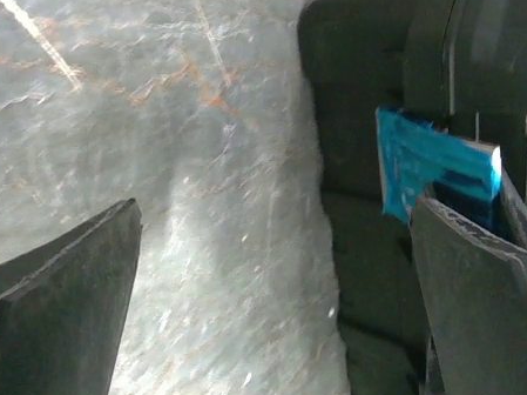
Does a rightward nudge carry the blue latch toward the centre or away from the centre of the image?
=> away from the centre
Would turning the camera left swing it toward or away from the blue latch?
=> away from
